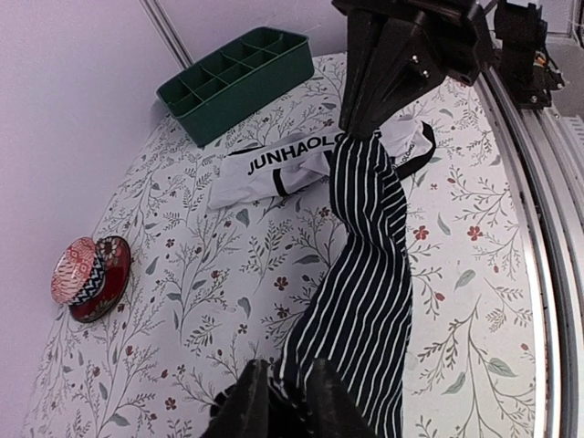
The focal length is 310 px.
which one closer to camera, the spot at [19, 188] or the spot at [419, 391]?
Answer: The spot at [419, 391].
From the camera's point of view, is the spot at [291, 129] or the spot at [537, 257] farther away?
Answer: The spot at [291, 129].
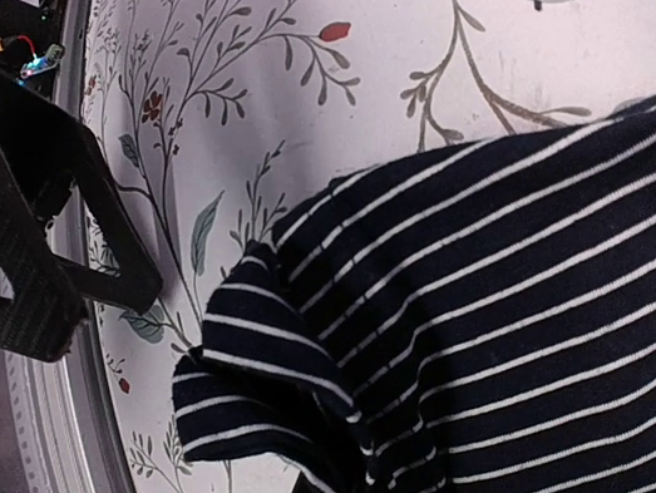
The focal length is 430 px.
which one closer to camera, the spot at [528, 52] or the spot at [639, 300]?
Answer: The spot at [639, 300].
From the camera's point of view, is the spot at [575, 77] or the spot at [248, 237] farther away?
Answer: The spot at [248, 237].
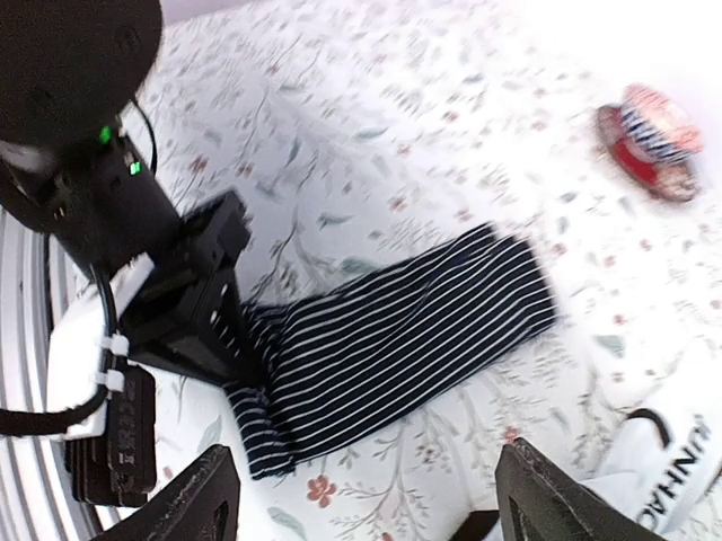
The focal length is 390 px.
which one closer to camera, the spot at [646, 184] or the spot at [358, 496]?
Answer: The spot at [358, 496].
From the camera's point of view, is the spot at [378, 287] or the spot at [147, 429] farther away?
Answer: The spot at [378, 287].
